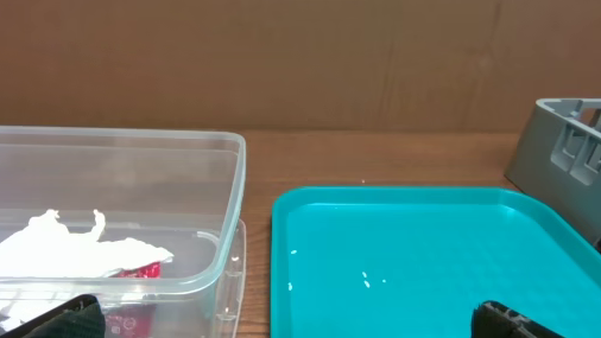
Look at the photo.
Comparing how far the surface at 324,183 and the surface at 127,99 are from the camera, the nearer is the surface at 324,183.
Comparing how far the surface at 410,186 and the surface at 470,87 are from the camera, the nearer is the surface at 410,186.
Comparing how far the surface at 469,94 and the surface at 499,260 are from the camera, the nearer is the surface at 499,260.
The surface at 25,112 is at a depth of 586 mm.
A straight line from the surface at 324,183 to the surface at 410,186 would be 102 mm long.
